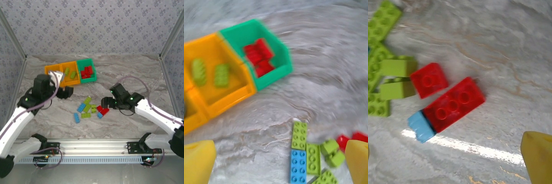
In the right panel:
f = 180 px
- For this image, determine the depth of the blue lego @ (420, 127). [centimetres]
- Roughly 19.6 centimetres
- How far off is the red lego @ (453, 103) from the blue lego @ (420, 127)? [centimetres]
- Roughly 4.5 centimetres
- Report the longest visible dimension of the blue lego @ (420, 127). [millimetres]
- Roughly 31 millimetres
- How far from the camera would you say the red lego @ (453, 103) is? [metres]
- Roughly 0.196 metres
